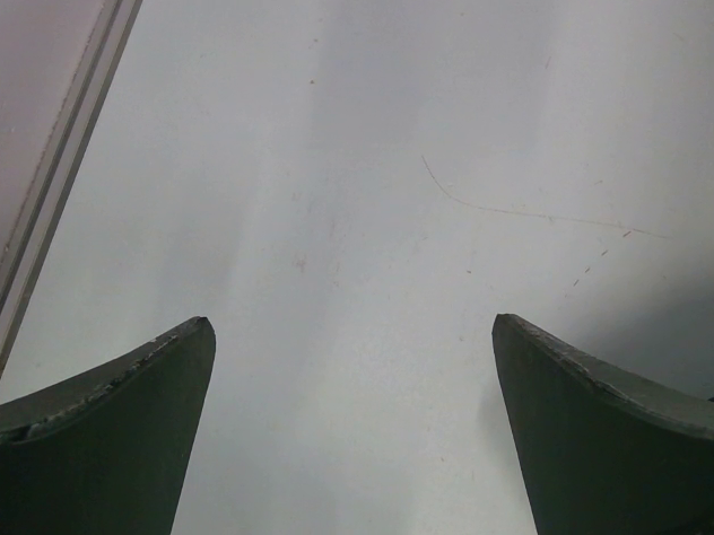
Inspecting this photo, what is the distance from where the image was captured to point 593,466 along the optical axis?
0.087m

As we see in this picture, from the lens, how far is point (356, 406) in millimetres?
294

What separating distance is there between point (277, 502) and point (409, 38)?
0.315 meters

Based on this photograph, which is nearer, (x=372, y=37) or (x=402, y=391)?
(x=402, y=391)

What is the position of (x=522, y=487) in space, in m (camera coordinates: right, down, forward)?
(0.096, 0.127, 0.279)

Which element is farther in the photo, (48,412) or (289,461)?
(289,461)

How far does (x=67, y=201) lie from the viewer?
334 mm

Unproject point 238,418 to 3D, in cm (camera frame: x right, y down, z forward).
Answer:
(-7.2, 9.2, 29.6)

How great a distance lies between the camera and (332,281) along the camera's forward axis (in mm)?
309

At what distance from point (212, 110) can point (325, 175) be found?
0.311ft

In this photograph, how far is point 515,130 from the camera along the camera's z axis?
0.320 metres

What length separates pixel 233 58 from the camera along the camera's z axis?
34.5cm

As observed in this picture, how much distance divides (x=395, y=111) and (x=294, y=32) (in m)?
0.096

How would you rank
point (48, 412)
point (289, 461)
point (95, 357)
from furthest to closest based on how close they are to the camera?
point (95, 357) > point (289, 461) > point (48, 412)

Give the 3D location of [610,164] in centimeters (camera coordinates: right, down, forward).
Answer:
(16.4, -6.7, 31.2)

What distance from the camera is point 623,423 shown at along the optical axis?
78 mm

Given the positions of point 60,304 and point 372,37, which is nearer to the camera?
point 60,304

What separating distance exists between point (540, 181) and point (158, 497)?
0.927ft

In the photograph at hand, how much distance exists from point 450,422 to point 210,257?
18.3 centimetres

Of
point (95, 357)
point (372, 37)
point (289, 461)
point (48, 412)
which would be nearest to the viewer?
point (48, 412)

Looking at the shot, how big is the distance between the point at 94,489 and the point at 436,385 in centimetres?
23.2

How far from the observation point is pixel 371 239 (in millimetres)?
313

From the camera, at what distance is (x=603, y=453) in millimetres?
84
